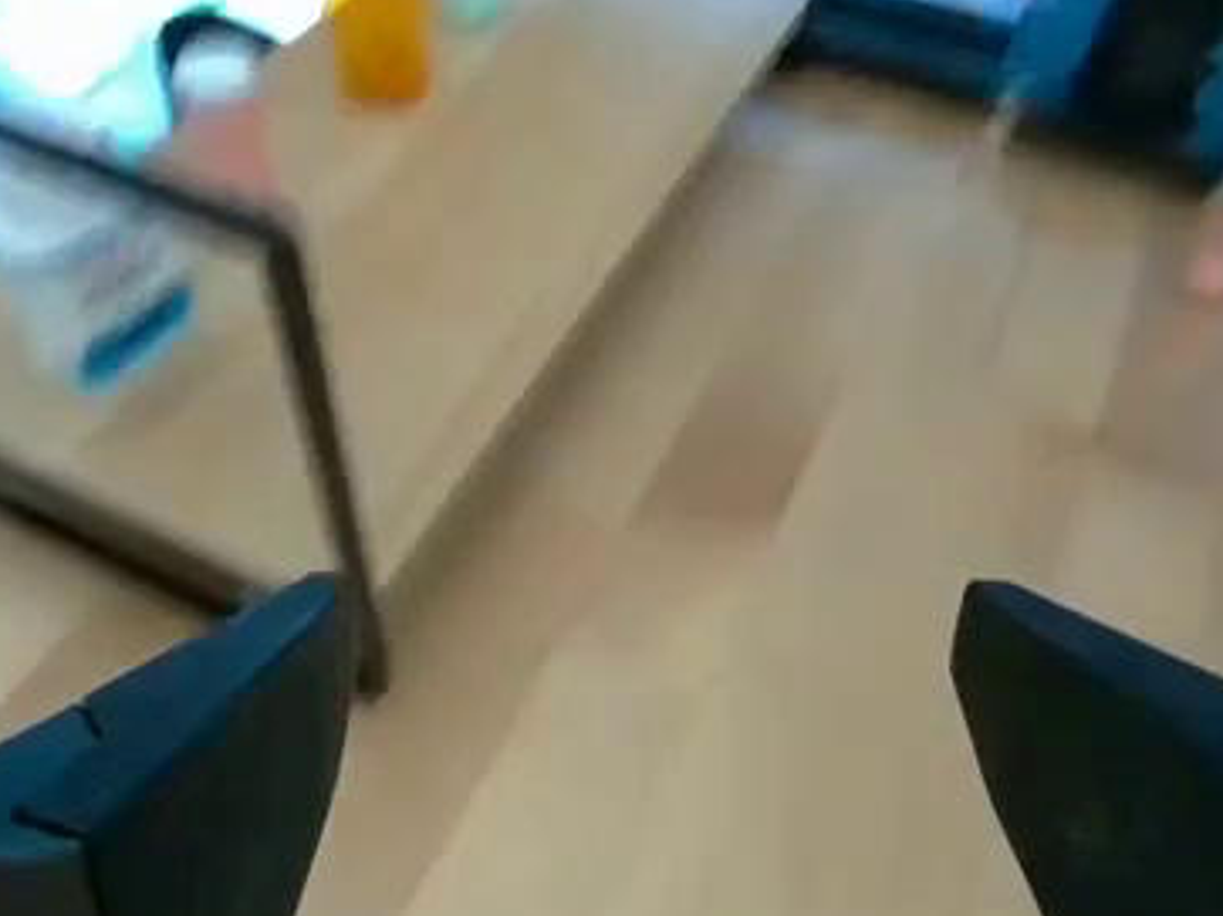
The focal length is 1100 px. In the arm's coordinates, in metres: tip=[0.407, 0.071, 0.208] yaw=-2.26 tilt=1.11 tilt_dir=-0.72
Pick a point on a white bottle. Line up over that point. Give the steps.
White bottle: at (65, 234)
Where the gripper would land: below the image
Gap right in the image ~ -0.146 m
Gap up in the image ~ 0.196 m
Image right, in the arm's axes = (cos(yaw), sin(yaw)) = (cos(-2.26), sin(-2.26)) = (-0.636, -0.772)
Image up, in the arm's axes = (-sin(yaw), cos(yaw)) = (0.772, -0.636)
Move = gap right * image right + gap up * image up = -0.146 * (-0.636, -0.772) + 0.196 * (0.772, -0.636) = (0.244, -0.012) m
Target = tip + move = (0.407, 0.071) + (0.244, -0.012) = (0.651, 0.059) m
Distance to move = sqrt(0.244**2 + (-0.012)**2) = 0.244 m
Lined up before the move (within 0.02 m)? 0.244 >= 0.02, so no
